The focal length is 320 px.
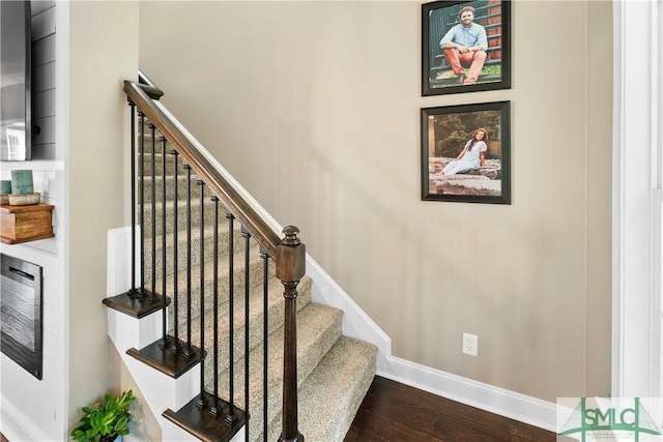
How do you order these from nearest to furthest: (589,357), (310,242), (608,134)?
(608,134), (589,357), (310,242)

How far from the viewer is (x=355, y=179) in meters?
2.27

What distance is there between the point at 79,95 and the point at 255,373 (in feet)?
4.99

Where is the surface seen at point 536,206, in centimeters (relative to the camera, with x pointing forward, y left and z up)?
(177, -114, 8)

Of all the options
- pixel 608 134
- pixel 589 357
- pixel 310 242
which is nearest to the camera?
pixel 608 134

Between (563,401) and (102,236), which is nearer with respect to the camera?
(102,236)

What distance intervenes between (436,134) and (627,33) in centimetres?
92

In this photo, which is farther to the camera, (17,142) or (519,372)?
(519,372)

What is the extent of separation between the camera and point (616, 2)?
124 cm

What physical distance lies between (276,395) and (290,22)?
2.58 metres

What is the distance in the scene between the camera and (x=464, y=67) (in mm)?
1870

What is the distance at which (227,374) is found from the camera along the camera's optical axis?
1.59 m

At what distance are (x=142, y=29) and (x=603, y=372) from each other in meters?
4.28

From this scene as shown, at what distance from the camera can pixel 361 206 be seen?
2.27 m

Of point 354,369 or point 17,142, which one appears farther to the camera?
point 354,369

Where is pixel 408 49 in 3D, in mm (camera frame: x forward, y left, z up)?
(2039, -498, 1110)

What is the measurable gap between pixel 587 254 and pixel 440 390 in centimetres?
120

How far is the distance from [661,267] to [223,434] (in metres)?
1.76

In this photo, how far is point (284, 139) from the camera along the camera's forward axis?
2.55m

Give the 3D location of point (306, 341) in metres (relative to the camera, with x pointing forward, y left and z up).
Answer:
(1.94, 0.16, -0.74)

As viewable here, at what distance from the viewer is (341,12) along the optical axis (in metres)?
2.26

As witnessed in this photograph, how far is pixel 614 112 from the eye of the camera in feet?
4.13

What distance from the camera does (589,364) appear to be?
1.64m
